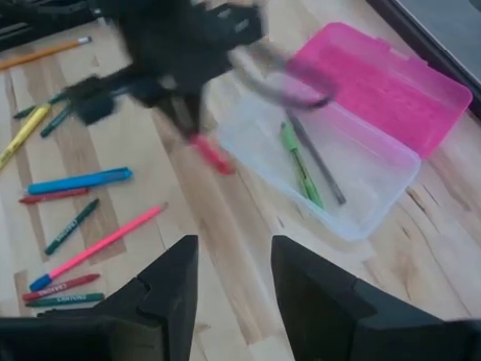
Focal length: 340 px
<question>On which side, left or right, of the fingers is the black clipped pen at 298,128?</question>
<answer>Right</answer>
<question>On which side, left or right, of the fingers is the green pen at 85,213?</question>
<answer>Left</answer>
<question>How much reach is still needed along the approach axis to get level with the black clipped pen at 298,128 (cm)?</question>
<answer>36 cm</answer>
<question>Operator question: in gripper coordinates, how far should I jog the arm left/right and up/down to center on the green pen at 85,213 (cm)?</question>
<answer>16 cm to the left and 12 cm down</answer>
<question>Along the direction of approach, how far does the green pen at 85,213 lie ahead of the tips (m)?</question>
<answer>0.29 m</answer>
